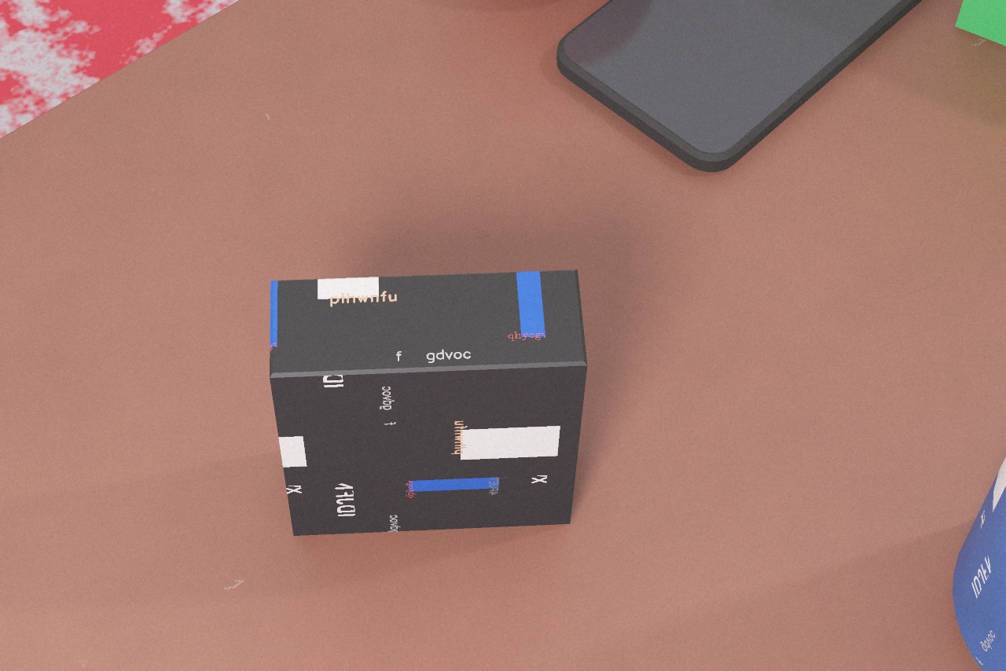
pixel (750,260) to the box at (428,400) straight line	147 millimetres
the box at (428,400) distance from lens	444 millimetres
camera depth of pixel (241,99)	584 millimetres
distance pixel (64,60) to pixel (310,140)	1075 millimetres
